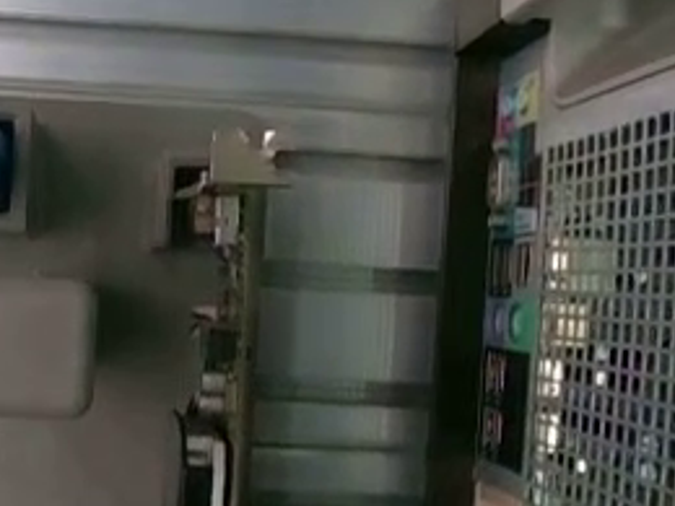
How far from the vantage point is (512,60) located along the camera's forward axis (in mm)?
349

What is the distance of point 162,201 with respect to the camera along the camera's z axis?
308mm

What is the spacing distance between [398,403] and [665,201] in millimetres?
142

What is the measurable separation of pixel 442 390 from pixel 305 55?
0.12 meters

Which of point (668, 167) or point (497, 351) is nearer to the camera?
point (668, 167)

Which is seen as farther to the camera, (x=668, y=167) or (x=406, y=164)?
(x=406, y=164)

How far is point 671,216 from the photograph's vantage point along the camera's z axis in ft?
0.82

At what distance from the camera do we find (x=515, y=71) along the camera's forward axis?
34.7 centimetres

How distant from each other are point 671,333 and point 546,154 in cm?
8.9

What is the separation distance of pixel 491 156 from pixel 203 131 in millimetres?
96

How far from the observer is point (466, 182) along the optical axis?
1.172ft

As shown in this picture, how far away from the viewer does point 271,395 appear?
1.175ft

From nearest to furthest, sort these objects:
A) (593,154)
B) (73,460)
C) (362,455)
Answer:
(593,154)
(73,460)
(362,455)

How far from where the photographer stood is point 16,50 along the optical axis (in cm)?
34.3

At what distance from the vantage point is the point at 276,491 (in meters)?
0.36

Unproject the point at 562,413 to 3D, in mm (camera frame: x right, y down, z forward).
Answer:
(61, 45, 298)

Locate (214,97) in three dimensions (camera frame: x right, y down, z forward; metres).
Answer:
(-0.043, -0.054, 0.357)
